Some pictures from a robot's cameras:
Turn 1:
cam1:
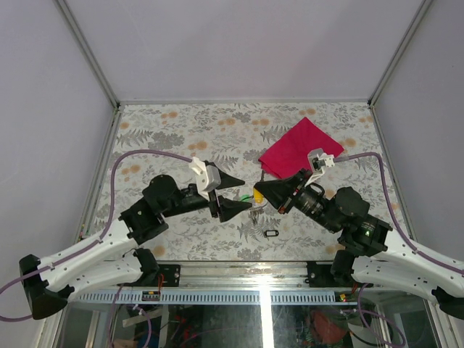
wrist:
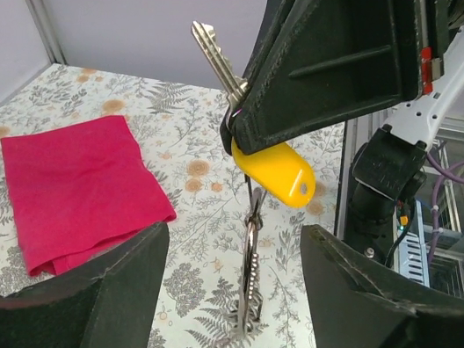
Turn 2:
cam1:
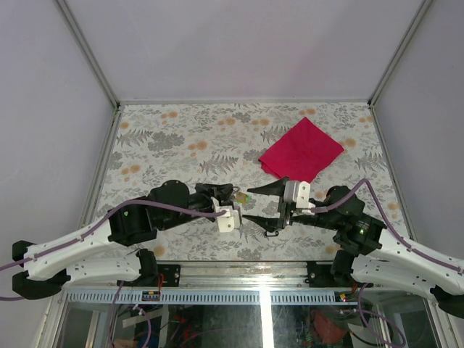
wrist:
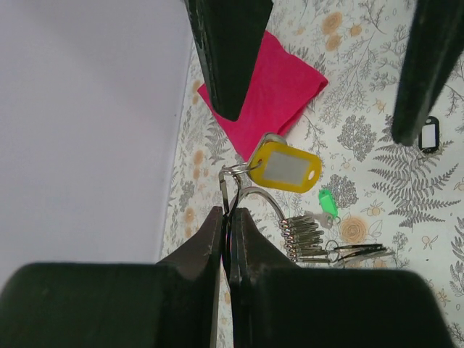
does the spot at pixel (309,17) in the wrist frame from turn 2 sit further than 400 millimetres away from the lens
Yes
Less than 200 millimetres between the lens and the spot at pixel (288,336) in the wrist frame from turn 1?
No
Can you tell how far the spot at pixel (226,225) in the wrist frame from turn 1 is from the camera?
520 millimetres
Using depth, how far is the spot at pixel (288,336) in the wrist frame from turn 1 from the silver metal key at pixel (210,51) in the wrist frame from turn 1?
377 millimetres
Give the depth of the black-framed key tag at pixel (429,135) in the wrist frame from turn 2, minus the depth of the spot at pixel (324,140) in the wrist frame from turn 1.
-303 millimetres
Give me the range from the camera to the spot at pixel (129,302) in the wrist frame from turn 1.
97 millimetres
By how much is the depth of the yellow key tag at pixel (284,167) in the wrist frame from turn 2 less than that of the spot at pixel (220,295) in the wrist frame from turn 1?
309 millimetres
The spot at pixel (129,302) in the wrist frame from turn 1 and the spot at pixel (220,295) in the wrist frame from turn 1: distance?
367 millimetres
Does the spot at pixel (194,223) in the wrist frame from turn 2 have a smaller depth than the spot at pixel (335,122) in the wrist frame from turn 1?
No
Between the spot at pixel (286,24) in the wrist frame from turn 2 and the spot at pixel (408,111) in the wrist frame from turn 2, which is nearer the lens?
The spot at pixel (408,111) in the wrist frame from turn 2
